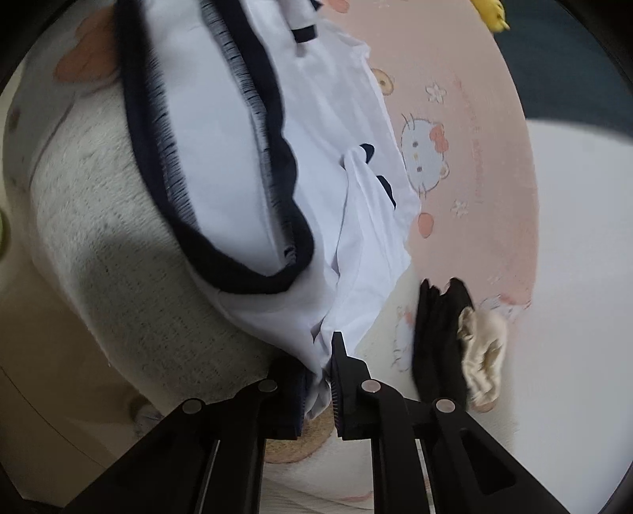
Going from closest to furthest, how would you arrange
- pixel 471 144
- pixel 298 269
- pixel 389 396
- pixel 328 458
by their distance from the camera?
1. pixel 389 396
2. pixel 298 269
3. pixel 328 458
4. pixel 471 144

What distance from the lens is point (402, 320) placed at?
0.948 ft

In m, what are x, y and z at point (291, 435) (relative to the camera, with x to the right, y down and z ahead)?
(-0.008, 0.050, 0.064)

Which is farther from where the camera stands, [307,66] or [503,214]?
[503,214]

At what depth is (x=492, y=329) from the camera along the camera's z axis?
13.02 inches

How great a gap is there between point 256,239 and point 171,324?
0.142ft

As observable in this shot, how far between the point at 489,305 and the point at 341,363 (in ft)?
2.410

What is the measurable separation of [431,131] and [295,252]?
0.536m

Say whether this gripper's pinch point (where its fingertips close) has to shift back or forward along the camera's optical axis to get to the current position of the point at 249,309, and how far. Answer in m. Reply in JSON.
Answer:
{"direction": "back", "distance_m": 0.049}

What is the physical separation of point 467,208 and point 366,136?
1.482 ft

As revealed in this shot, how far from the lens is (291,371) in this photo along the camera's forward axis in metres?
0.089

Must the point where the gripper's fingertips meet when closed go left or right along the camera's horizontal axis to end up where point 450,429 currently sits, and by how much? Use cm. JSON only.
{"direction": "right", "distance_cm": 3.8}

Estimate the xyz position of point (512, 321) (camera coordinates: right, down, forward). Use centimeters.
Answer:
(60.8, 14.2, 56.9)

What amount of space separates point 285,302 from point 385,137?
0.357m

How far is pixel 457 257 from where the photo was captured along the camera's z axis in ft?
1.939

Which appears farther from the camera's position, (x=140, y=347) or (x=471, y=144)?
(x=471, y=144)

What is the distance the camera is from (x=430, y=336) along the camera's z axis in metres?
0.335

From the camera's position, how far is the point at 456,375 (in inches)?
13.38

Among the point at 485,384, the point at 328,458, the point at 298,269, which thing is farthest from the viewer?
the point at 485,384

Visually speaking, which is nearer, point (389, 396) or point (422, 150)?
point (389, 396)

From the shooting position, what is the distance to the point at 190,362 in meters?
0.074

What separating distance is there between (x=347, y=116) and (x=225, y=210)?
0.177 metres

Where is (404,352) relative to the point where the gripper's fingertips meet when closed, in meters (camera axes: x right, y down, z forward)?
(0.110, 0.060, 0.155)

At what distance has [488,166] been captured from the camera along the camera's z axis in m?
0.467

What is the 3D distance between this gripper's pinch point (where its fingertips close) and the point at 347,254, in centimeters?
5.2

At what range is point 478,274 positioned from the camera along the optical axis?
1.989ft

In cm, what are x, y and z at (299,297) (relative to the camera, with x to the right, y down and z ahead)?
(-0.6, 0.8, 9.1)
